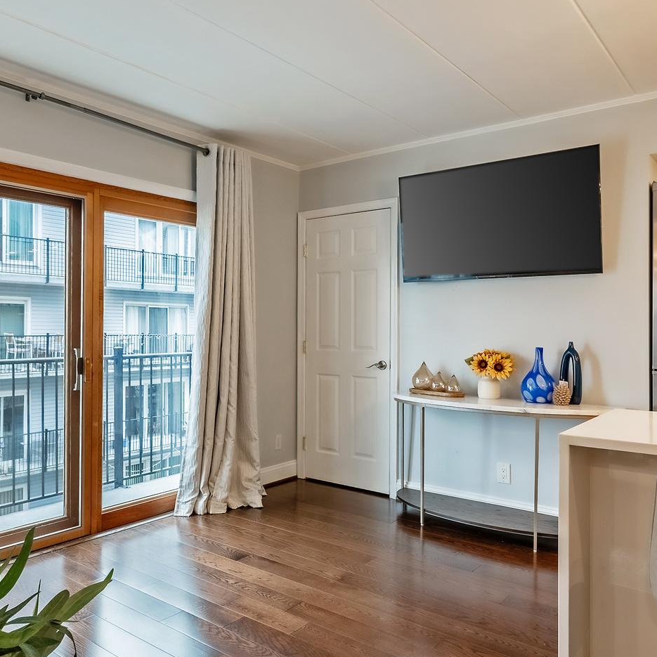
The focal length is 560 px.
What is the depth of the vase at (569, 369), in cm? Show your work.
Edges: (569, 341), (572, 404)
Actual size ≈ 36.0 cm
Size in the image = √((572 - 569)² + (404 - 341)²) = 63 px
Depth = focal length · actual size / size in the image = 560 · 36.0 / 63 = 320.0 cm
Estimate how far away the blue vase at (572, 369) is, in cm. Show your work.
Edges: (570, 341), (570, 404)
Actual size ≈ 35.6 cm
Size in the image = 404 - 341 = 63 px
Depth = focal length · actual size / size in the image = 560 · 35.6 / 63 = 316.4 cm
